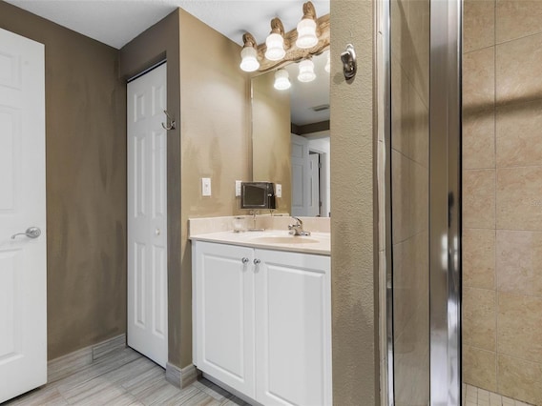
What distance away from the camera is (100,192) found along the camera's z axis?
1.98m

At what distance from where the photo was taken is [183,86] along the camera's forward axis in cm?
170

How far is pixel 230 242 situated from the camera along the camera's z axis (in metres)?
1.51

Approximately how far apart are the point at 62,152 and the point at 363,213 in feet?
6.07

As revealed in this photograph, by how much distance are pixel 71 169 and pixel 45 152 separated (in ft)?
0.59

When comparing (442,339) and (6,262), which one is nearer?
(442,339)

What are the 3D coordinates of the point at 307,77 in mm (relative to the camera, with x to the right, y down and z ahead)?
(233, -806, 1915)

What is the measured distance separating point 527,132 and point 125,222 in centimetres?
244

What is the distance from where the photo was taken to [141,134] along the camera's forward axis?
2.01m

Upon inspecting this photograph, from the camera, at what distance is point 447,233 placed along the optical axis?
40.9 inches

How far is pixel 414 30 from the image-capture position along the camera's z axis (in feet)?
3.05

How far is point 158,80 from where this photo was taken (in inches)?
74.2

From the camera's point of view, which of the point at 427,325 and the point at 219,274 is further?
the point at 219,274

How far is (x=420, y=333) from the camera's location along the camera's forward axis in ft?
3.41

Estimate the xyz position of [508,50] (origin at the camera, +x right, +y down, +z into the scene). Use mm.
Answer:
(1187, -764, 1541)

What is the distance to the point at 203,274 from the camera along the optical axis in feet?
5.41

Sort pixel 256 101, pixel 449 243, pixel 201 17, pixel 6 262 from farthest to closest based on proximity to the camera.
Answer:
pixel 256 101 → pixel 201 17 → pixel 6 262 → pixel 449 243

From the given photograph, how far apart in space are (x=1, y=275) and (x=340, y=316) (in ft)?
5.56

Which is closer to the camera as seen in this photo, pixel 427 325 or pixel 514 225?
pixel 427 325

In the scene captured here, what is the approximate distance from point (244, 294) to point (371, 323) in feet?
2.40

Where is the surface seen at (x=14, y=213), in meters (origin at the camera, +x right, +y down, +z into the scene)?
(-1.36, 0.06, 1.51)

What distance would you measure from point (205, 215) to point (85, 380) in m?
1.20

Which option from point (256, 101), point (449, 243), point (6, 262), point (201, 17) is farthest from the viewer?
point (256, 101)
